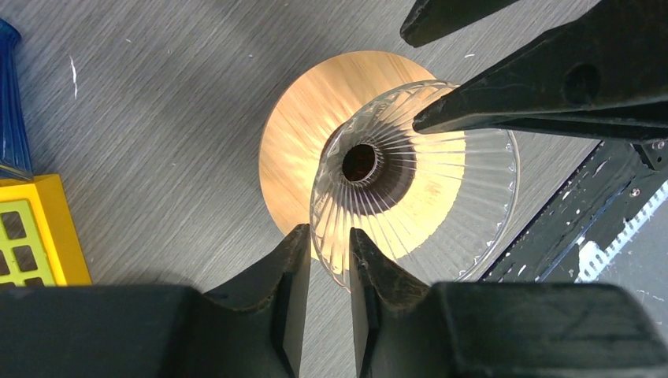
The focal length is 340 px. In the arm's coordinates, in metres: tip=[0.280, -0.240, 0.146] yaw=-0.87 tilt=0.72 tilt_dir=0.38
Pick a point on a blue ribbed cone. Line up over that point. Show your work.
Blue ribbed cone: pixel (15, 151)
Going straight down, the gripper lands at: (316, 218)
Gap right in the picture ~ -0.157 m
Gap up in the picture ~ 0.031 m
Picture right, in the arm's axes = (cos(yaw), sin(yaw)) = (cos(-0.87), sin(-0.87)) = (0.645, -0.764)
Picture up, in the arm's axes = (-sin(yaw), cos(yaw)) = (0.764, 0.645)
Move = gap right * picture right + gap up * picture up = -0.157 * (0.645, -0.764) + 0.031 * (0.764, 0.645) = (-0.078, 0.140) m
Target = tip + move = (0.280, -0.240) + (-0.078, 0.140) = (0.202, -0.100) m
Length of the move = sqrt((-0.078)**2 + 0.140**2) = 0.160 m
Lined up before the move (within 0.02 m)? 0.160 >= 0.02, so no
